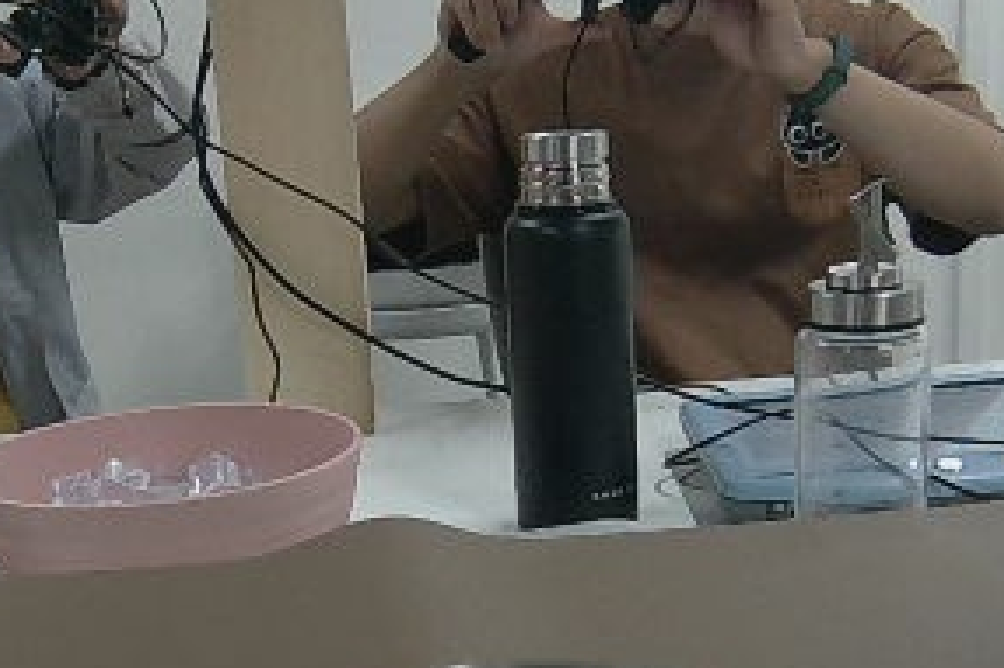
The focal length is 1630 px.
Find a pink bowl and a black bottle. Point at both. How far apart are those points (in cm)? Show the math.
Pink bowl: pixel (267, 442), depth ≈ 86.0 cm
Black bottle: pixel (568, 267), depth ≈ 88.1 cm
Difference across the image ≈ 18.7 cm
Depth difference = 88.1 − 86.0 = 2.1 cm
Straight-line distance = √(difference across the image² + depth difference²) = √(18.7² + 2.1²) = 18.8 cm
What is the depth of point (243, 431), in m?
0.869
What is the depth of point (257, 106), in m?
1.134
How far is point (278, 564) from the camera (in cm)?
58.2
